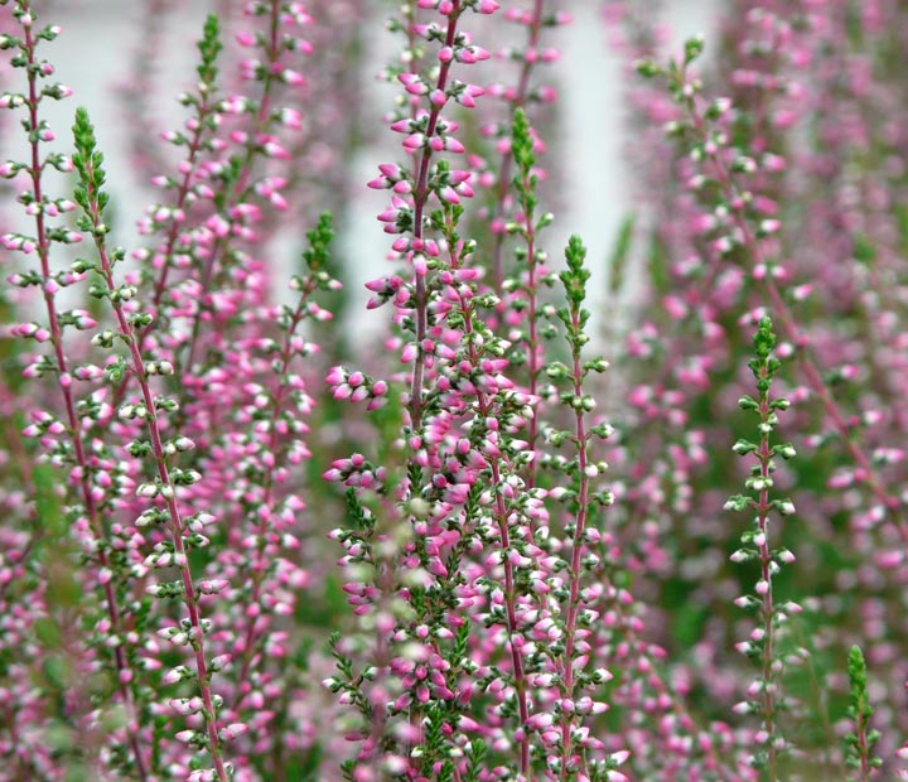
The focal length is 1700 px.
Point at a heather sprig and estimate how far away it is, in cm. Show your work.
Position in the image: (754, 239)
Edges: (671, 61), (902, 537)
Size in the image = √((902 − 671)² + (537 − 61)²) = 529 px
True size ≈ 12.5 cm
Depth = focal length × true size ÷ size in the image = 1700 × 12.5 ÷ 529 = 40.2 cm
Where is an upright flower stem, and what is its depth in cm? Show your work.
Position in the image: (69, 397)
Edges: (19, 6), (139, 776)
Size in the image = √((139 − 19)² + (776 − 6)²) = 779 px
True size ≈ 15.0 cm
Depth = focal length × true size ÷ size in the image = 1700 × 15.0 ÷ 779 = 32.7 cm
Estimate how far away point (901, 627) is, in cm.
47.6
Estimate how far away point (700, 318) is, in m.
0.445
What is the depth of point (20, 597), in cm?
35.7
